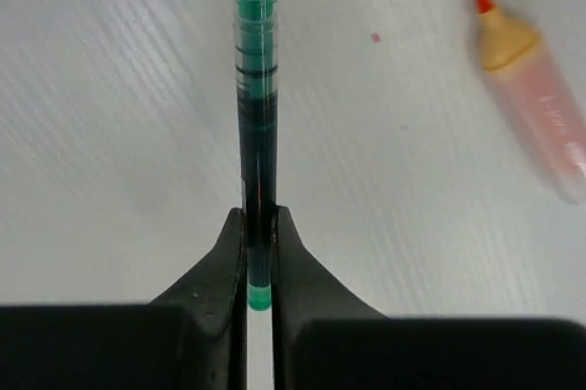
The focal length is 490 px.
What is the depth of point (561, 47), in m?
0.192
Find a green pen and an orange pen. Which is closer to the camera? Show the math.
Green pen: pixel (256, 64), depth ≈ 11.2 cm
Orange pen: pixel (538, 102), depth ≈ 18.9 cm
Compare the depths: 11.2 < 18.9
Closer to the camera: green pen
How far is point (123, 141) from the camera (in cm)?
19.6
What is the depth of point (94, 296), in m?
0.230
